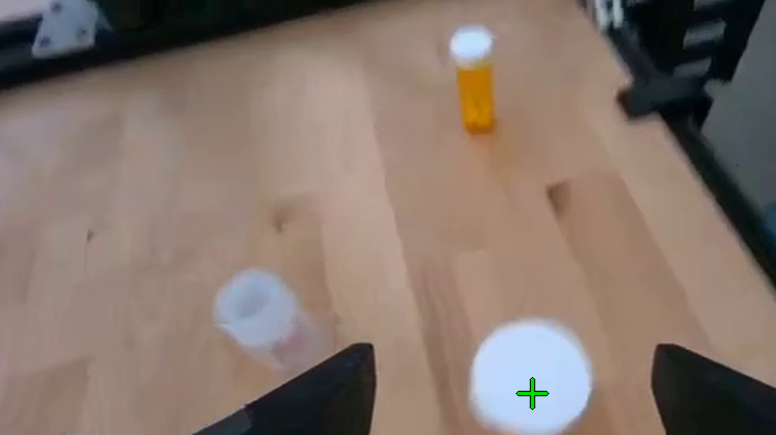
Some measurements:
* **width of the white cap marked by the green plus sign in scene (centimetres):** 4.4
